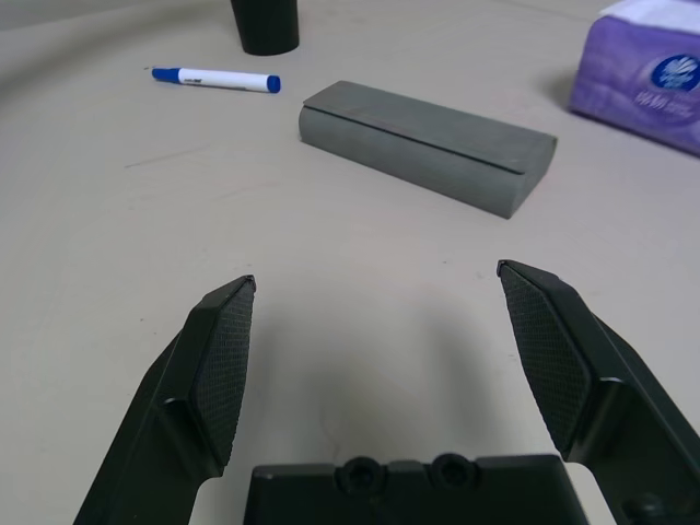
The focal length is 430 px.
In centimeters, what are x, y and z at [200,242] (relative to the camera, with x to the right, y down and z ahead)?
(-8.1, -1.1, 24.3)

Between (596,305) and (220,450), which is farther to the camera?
(596,305)

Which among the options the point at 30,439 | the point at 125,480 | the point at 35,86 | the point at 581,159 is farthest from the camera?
the point at 35,86

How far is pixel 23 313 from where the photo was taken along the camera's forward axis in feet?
0.69

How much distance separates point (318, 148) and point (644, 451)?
0.886 ft

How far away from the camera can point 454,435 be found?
15.8 cm

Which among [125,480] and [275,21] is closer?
[125,480]

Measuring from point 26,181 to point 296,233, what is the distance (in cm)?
20.2

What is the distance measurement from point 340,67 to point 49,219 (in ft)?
0.93

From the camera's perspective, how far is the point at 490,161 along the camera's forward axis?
234mm

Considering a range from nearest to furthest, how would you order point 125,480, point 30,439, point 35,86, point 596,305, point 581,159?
point 125,480
point 30,439
point 596,305
point 581,159
point 35,86

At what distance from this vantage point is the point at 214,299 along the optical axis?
0.361 feet

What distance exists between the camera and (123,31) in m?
0.53

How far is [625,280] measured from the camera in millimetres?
205

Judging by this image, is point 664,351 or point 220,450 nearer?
point 220,450

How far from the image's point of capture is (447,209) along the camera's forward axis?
251mm

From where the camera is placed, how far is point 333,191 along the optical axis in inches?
10.62

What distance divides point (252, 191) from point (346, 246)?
0.08 m

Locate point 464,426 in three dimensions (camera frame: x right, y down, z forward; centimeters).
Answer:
(4.5, 6.2, 16.1)

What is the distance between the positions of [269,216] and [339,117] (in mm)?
85

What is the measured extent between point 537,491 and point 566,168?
0.26 m

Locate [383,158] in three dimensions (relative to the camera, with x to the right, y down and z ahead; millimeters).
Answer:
(25, -66, 275)

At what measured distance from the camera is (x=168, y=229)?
9.94 inches
